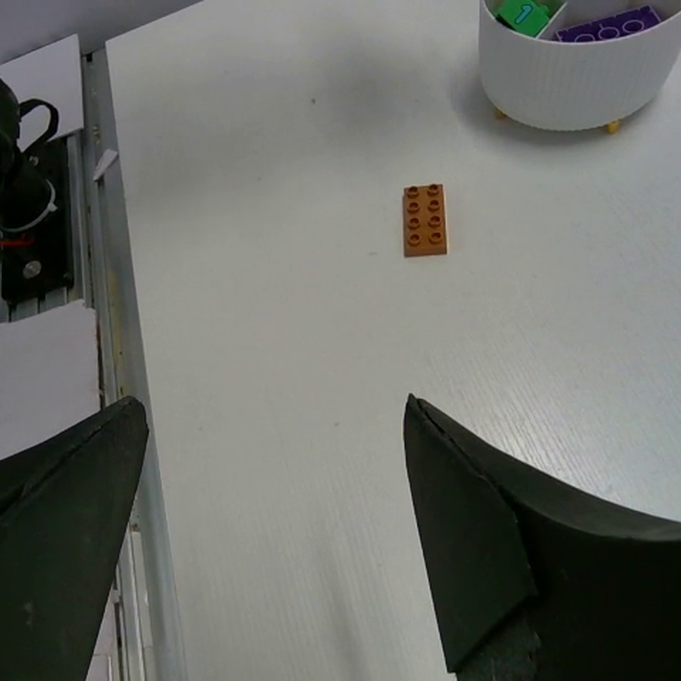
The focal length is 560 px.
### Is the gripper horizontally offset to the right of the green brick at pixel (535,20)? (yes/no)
No

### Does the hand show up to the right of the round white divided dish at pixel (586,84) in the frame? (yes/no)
No

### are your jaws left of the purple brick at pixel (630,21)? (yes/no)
Yes

